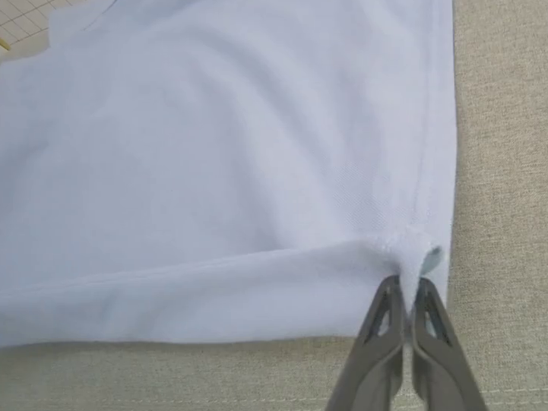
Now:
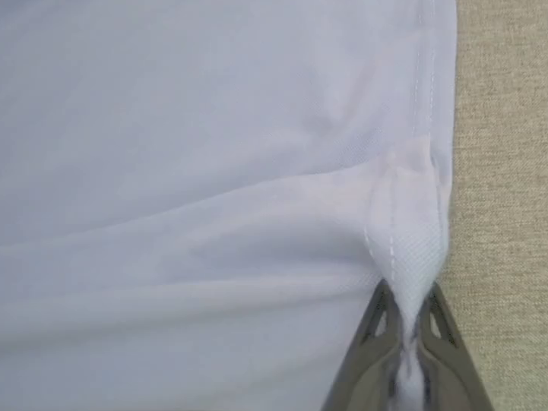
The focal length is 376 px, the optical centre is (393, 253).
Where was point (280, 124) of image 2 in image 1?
[342, 45]
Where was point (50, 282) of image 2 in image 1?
[197, 145]
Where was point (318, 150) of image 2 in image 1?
[365, 53]
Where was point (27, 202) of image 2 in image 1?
[183, 109]
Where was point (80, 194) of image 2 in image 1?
[218, 100]
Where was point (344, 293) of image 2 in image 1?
[381, 117]
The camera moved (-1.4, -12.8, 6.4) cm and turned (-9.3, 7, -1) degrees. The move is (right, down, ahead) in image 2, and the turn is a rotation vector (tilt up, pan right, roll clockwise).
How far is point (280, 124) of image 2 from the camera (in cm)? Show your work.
Match in image 1: (342, 45)
Lens distortion: small
Without the rotation = (342, 45) rotated by (9.3, -7, 1) degrees = (290, -52)
Disparity in y = -52 − 124 = -176 px
Pixels from centre = -52 − 253 = -305 px
Depth = (focal length × move down − pixels from centre × move ahead) / disparity = (376 × (-12.8) − (-305) × 6.4) / (-176) = (-4812.8 − (-1952)) / (-176) = -2860.8 / (-176) = 16.3 cm
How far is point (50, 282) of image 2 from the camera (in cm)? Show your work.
Match in image 1: (197, 145)
Lens distortion: too large to triangulate
Depth by eye ≈ 15.8 cm
